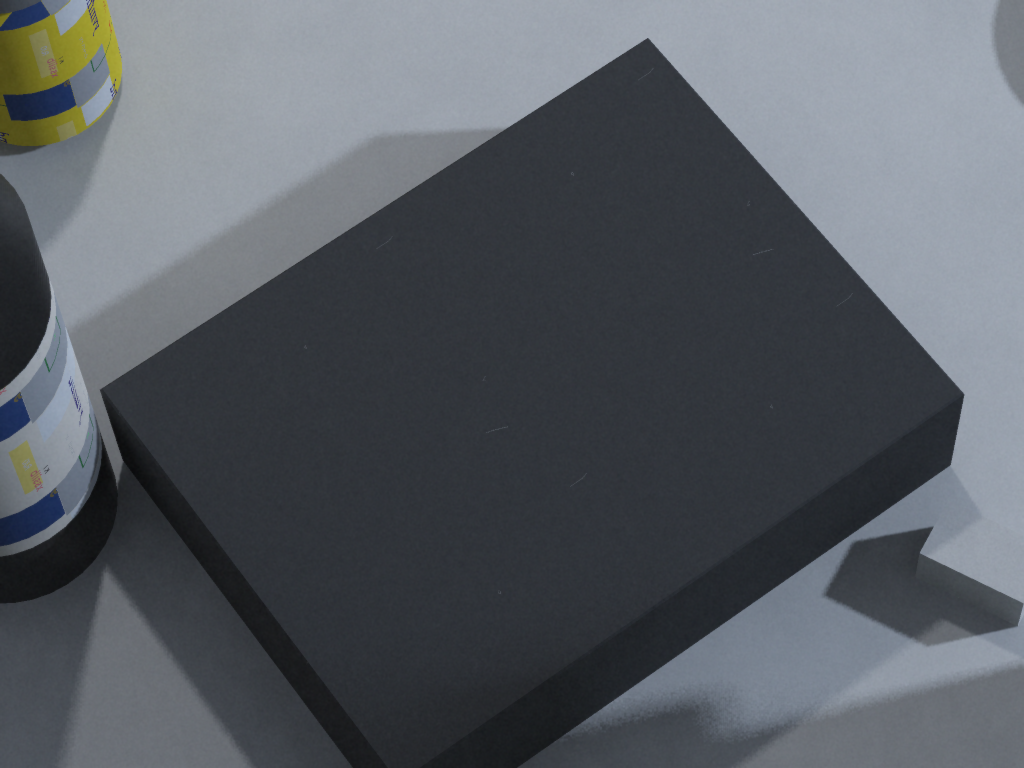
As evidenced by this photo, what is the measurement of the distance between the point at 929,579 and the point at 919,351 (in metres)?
0.082

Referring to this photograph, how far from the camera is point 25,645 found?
117.0 cm

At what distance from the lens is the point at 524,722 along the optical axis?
1.111m

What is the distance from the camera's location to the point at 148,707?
115.8 centimetres

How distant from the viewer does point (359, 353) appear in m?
1.151

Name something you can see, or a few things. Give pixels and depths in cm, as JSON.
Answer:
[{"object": "box", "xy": [534, 426], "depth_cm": 113.6}]

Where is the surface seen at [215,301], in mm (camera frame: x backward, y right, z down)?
(-1228, -108, -30)

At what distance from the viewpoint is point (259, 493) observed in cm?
112.9

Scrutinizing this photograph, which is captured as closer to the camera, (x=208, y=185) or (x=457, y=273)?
(x=457, y=273)

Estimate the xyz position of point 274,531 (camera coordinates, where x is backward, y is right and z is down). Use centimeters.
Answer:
(-112.2, -7.9, 4.9)

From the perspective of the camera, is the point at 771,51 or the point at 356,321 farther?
the point at 771,51

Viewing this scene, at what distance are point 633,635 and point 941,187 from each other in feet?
0.760

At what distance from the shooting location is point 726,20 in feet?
4.178

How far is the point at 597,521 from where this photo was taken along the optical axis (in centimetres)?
112.0

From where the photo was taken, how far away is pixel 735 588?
3.748 feet

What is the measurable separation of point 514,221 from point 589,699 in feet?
0.553

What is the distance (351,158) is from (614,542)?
0.703ft
